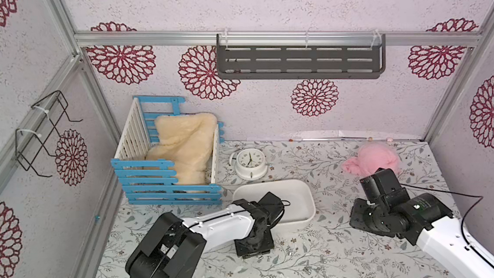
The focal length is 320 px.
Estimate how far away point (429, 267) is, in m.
0.922
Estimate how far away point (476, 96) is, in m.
1.014
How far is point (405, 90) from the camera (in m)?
1.126
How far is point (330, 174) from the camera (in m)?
1.144
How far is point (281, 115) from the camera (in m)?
1.209
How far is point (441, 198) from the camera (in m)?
1.073
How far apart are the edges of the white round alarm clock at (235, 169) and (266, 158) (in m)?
0.112
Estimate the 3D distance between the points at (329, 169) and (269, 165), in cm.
21.5
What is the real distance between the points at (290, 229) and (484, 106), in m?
0.693
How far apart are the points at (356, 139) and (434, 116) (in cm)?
28.3
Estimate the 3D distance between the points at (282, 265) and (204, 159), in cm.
41.8
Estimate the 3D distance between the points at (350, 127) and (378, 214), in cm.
69.2
